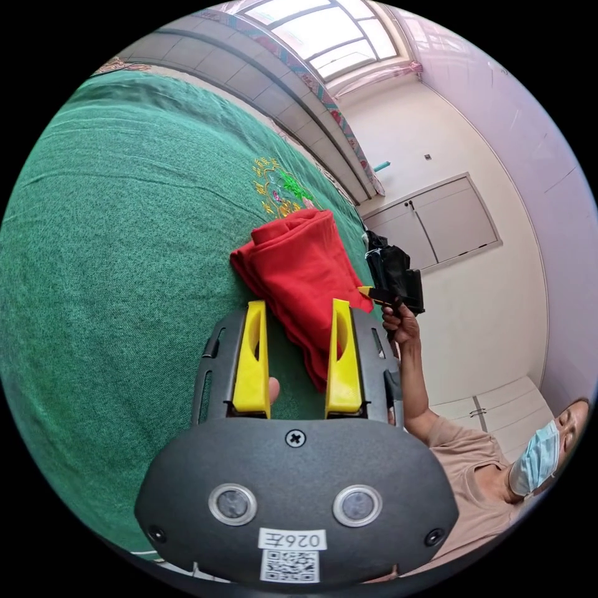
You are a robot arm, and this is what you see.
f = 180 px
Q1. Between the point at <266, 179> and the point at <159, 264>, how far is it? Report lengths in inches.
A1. 14.9 in

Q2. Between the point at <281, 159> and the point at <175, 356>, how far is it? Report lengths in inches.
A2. 25.9 in

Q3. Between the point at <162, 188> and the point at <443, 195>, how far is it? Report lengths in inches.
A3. 149.0 in

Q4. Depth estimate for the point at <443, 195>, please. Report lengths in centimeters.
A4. 214.2 cm

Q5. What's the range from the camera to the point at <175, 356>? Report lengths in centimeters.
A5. 13.2 cm

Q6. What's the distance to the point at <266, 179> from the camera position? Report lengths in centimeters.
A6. 38.2 cm

